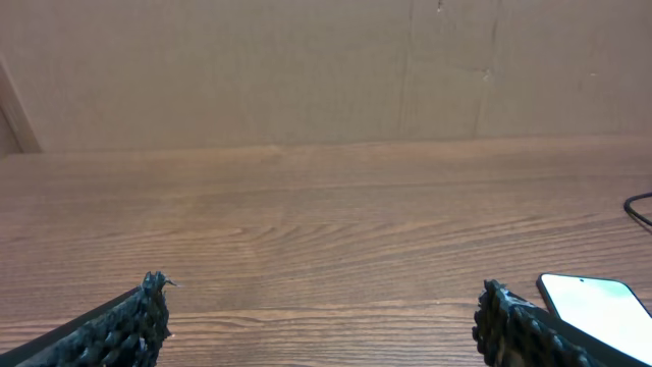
For the next grasp on the phone, shift left or shift right? Tell me briefly.
=> Right.
Would the gripper still be short of the phone after advancing 8 centimeters in the direction it points? Yes or no?
=> Yes.
For alignment with the phone, how much vertical motion in the tool frame does the gripper need? Give it in centimeters. Round it. Tell me briefly.
=> The phone is 15 centimeters down.
